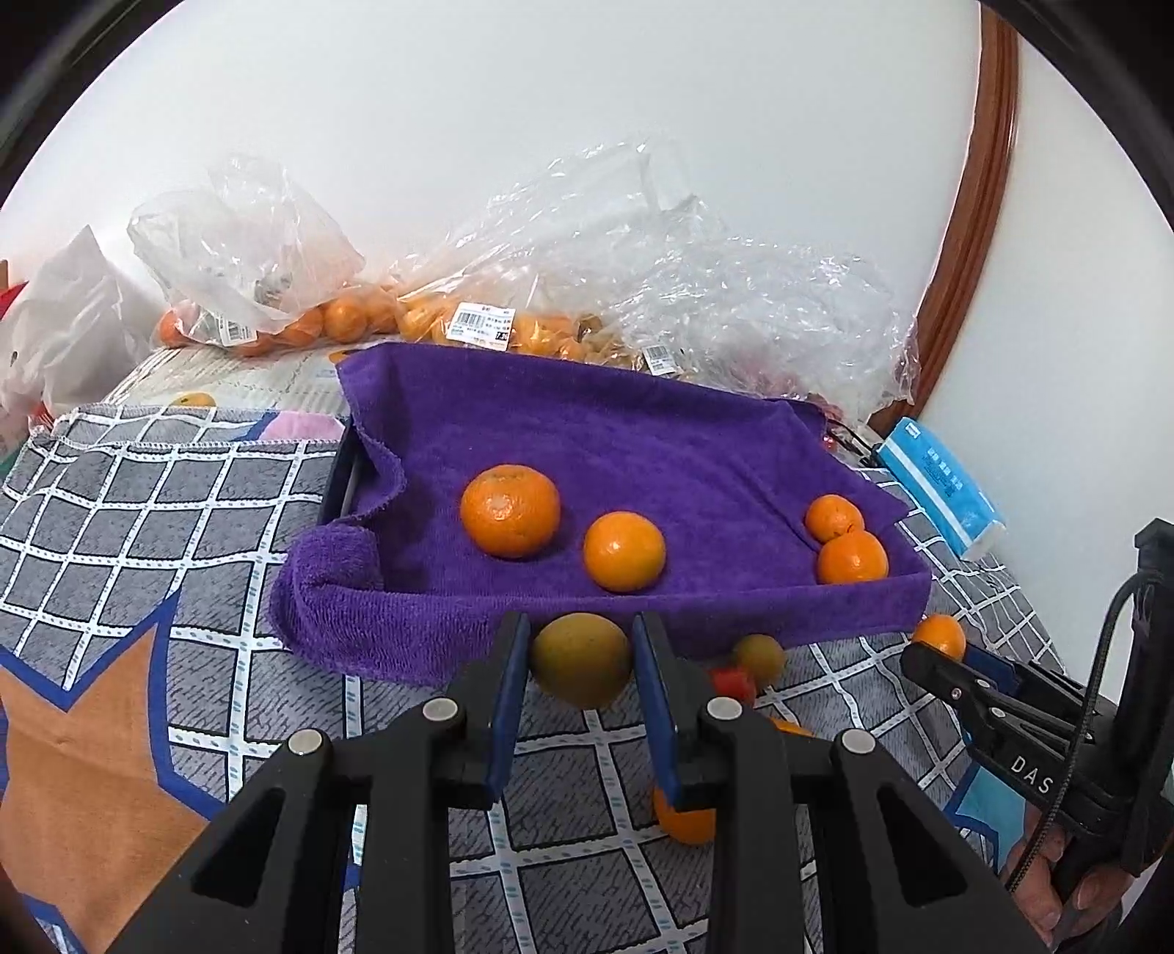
Which has less clearance from the photo's bottom edge, the orange seen at (511, 508) or the greenish-yellow round fruit seen at (580, 657)?
(A) the greenish-yellow round fruit (B) the orange
=> A
First claim: the orange seen at (511, 508) is closer to the camera than the greenish-yellow round fruit seen at (580, 657). Second claim: the greenish-yellow round fruit seen at (580, 657) is closer to the camera than the orange seen at (511, 508). Which should be accepted, the first claim or the second claim?
(A) the first claim (B) the second claim
=> B
Would a line sliding down from the top of the photo reach the greenish-yellow round fruit seen at (580, 657) before the orange seen at (511, 508)?
(A) no (B) yes
=> A
